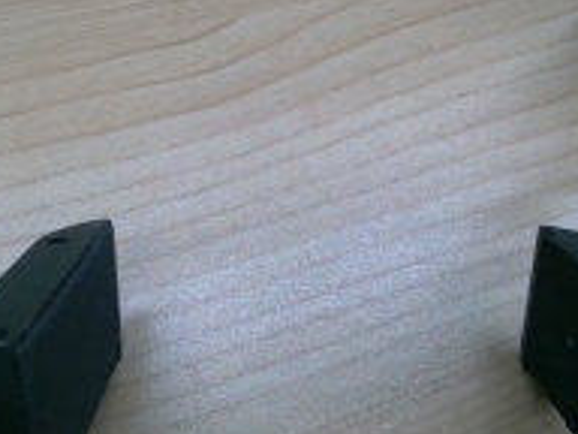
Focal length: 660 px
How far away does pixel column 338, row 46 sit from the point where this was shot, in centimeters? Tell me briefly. It's about 14.3 cm away.
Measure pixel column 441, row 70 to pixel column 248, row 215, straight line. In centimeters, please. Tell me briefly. Approximately 5.4 cm.
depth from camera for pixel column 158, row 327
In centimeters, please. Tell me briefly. 11.0 cm.
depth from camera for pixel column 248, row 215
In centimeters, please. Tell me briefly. That's 12.2 cm.
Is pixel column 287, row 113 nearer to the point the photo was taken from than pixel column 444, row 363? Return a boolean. false
